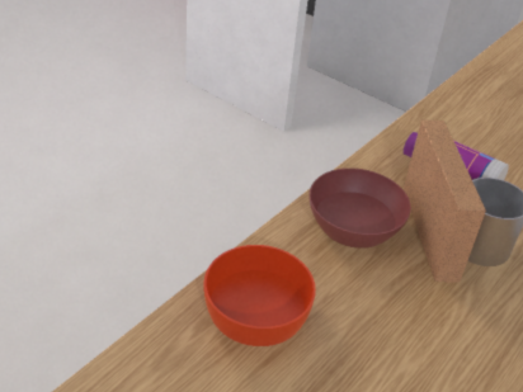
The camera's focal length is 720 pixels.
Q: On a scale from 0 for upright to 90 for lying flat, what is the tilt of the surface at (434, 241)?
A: 0°
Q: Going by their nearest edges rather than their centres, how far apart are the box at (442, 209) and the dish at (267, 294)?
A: 133 mm
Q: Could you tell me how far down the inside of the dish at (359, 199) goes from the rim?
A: 26 mm
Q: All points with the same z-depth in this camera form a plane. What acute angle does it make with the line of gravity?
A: 40°
